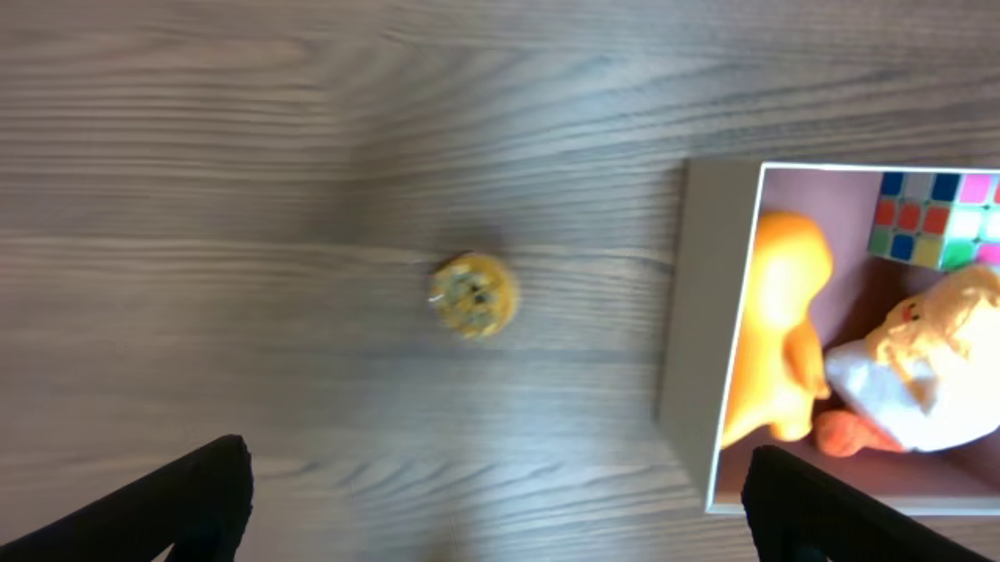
sideways move needed to align with the orange toy at pixel (778,381), in m? No need to be exact. 0.16 to the right
Distance, please: fingertips to the multicoloured puzzle cube at pixel (935,228). Answer in m. No need to be exact. Digits only. 0.32
Distance the end effector must still advance to draw even with the orange toy at pixel (778,381), in m? No need to be exact. Digits only. 0.17
